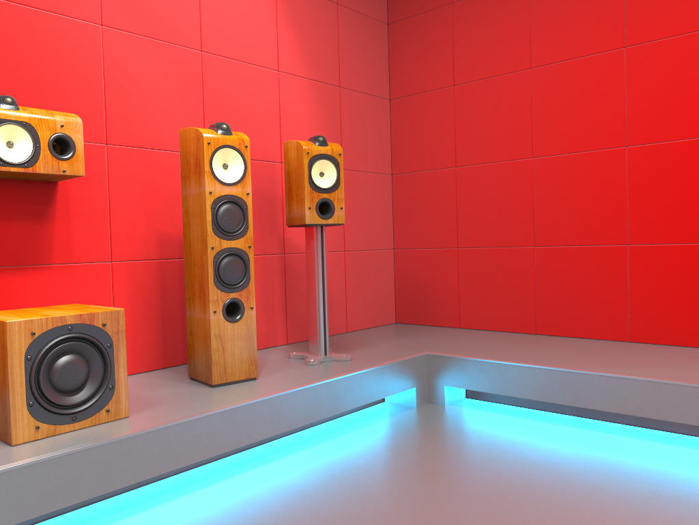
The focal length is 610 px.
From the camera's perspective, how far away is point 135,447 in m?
1.82

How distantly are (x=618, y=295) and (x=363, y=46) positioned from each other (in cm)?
214

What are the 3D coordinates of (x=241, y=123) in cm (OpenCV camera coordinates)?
(-55, -72, 312)

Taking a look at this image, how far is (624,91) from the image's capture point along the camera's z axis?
3.08 meters

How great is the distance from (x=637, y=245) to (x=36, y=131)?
2758mm

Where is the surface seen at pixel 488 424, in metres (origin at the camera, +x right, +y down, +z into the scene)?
(0.60, 0.70, 2.62)

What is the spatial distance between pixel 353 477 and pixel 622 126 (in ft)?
7.32

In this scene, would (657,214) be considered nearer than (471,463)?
No

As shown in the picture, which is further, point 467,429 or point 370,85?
point 370,85

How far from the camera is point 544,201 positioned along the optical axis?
338 centimetres

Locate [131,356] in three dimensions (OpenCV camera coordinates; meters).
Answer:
(-0.96, 0.41, 2.66)

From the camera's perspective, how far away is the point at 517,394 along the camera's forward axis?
2.67 m

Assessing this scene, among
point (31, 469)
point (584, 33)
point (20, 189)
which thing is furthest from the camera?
point (584, 33)

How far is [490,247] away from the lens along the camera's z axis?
142 inches

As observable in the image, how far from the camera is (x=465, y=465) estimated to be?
2158 millimetres

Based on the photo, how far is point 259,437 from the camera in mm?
2183

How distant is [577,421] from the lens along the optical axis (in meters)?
2.63

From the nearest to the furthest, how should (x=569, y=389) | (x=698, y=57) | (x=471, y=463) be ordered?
(x=471, y=463) → (x=569, y=389) → (x=698, y=57)

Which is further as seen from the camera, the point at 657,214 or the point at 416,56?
the point at 416,56

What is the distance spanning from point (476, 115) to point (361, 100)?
2.40 ft

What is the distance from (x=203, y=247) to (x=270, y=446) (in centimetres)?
83

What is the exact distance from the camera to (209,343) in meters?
2.37

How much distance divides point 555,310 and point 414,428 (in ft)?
4.09
